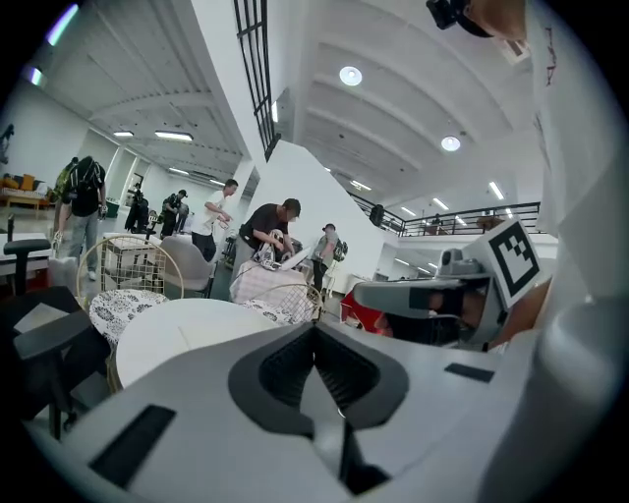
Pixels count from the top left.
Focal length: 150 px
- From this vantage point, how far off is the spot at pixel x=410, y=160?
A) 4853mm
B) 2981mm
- A)
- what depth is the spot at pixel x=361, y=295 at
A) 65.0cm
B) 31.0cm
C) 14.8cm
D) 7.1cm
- C)
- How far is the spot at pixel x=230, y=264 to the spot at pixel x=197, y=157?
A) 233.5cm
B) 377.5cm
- B)
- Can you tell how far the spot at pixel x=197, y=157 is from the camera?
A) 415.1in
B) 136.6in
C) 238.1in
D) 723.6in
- B)
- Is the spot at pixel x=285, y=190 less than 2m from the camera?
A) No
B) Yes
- A)
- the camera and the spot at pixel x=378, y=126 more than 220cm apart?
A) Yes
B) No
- A)
